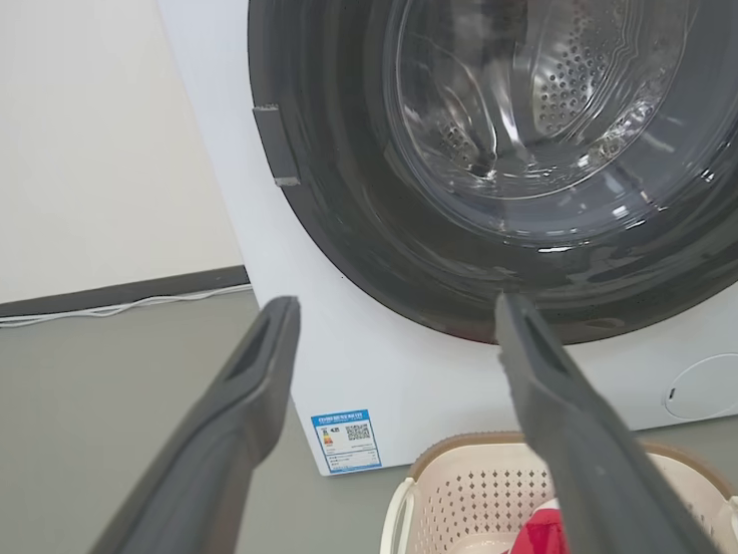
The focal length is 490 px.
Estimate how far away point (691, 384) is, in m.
0.59
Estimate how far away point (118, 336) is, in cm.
102.9
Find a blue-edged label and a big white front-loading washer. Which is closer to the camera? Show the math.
Blue-edged label: pixel (342, 430), depth ~ 58.6 cm
Big white front-loading washer: pixel (538, 88), depth ~ 42.6 cm
Compare the depths: 42.6 < 58.6
Answer: big white front-loading washer
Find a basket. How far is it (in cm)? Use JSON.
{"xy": [471, 492], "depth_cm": 53.7}
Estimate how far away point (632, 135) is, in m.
0.45
